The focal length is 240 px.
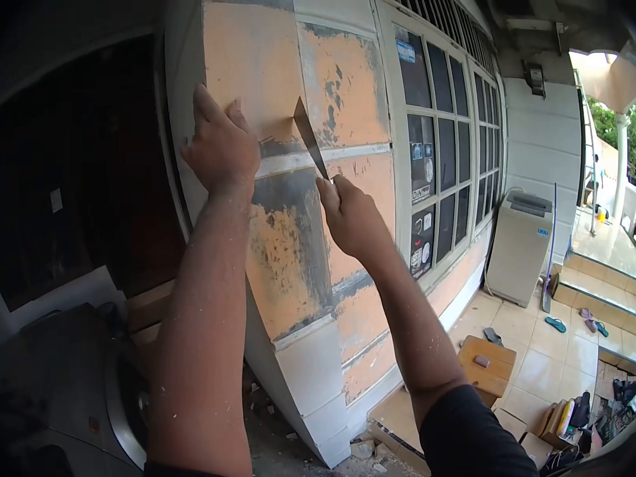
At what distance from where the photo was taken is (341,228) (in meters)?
0.295

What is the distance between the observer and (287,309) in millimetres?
441

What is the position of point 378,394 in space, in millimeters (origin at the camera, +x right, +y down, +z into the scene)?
(305, 794, 1026)

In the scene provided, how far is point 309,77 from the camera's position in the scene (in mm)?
413

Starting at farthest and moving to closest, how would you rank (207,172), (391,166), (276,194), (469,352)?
(469,352) → (391,166) → (276,194) → (207,172)

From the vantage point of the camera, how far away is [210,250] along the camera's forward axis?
214mm

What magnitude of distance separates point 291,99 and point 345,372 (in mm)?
843

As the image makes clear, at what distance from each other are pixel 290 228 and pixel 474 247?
1.511 m

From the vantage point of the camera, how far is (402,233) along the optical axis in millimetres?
748

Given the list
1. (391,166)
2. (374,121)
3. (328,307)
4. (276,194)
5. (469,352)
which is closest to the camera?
(276,194)

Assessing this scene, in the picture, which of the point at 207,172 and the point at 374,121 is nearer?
the point at 207,172

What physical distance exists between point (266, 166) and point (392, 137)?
0.426 m

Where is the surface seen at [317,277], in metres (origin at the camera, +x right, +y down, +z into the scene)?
(-0.001, 0.075, 0.464)

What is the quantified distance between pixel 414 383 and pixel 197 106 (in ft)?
1.648

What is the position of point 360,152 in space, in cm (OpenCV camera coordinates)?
(10.2, -20.7, 55.5)

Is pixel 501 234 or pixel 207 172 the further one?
pixel 501 234

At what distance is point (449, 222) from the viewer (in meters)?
1.038

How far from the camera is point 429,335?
11.31 inches

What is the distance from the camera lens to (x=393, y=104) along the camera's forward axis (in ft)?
1.920

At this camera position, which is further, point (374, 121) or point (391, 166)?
point (391, 166)

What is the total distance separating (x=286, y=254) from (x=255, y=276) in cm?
6.3

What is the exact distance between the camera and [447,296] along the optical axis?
4.096ft

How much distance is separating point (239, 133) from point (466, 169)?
1209 millimetres
